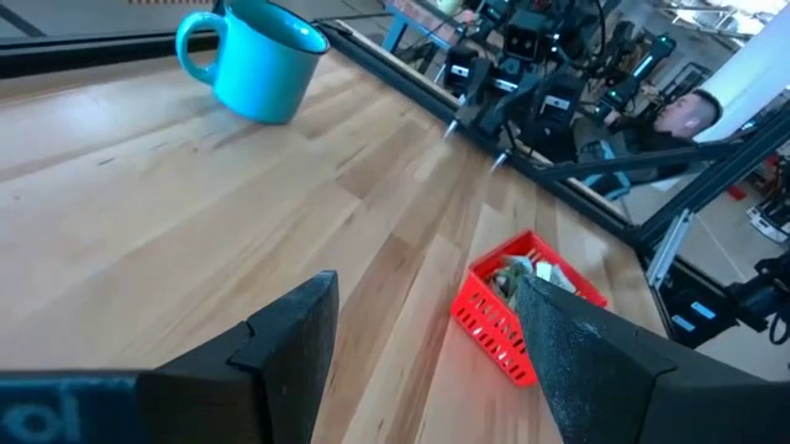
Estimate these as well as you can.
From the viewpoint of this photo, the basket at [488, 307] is 34 cm away.
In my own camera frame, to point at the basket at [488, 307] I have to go down.
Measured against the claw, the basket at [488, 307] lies right.
